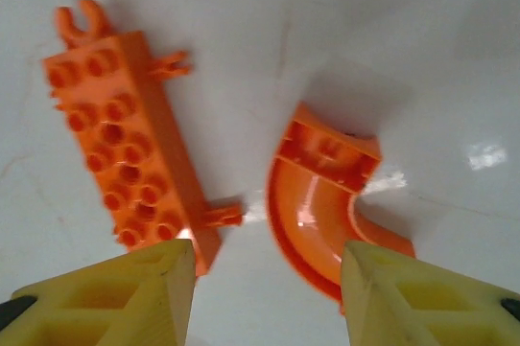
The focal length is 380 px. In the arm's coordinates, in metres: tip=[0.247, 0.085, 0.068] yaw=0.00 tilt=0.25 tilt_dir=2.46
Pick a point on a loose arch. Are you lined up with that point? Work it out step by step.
Loose arch: at (318, 200)
Going straight down, the gripper lands at: (291, 181)
Offset right in the picture ≈ 0.010 m
Offset up in the picture ≈ -0.007 m
Picture right, in the arm's axes = (cos(yaw), sin(yaw)) = (cos(0.00), sin(0.00)) = (1.000, 0.000)
Picture up, in the arm's axes = (-sin(yaw), cos(yaw)) = (0.000, 1.000)
Move = offset right × picture right + offset up × picture up = 0.010 × (1.000, 0.000) + (-0.007) × (0.000, 1.000) = (0.010, -0.007) m
Goal = tip + move = (0.247, 0.085) + (0.010, -0.007) = (0.257, 0.078) m
Length of the move = √(0.010² + (-0.007)²) = 0.012 m
Lined up (within 0.02 m)? 0.012 < 0.02, so yes
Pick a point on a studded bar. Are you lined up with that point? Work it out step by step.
Studded bar: at (131, 147)
Going straight down, the gripper lands at: (291, 181)
Offset right in the picture ≈ -0.056 m
Offset up in the picture ≈ 0.012 m
Picture right, in the arm's axes = (cos(yaw), sin(yaw)) = (cos(0.00), sin(0.00)) = (1.000, 0.000)
Picture up, in the arm's axes = (-sin(yaw), cos(yaw)) = (0.000, 1.000)
Move = offset right × picture right + offset up × picture up = -0.056 × (1.000, 0.000) + 0.012 × (0.000, 1.000) = (-0.056, 0.012) m
Goal = tip + move = (0.247, 0.085) + (-0.056, 0.012) = (0.191, 0.097) m
Length of the move = √((-0.056)² + 0.012²) = 0.057 m
Lined up (within 0.02 m)? 0.057 ≥ 0.02, so no
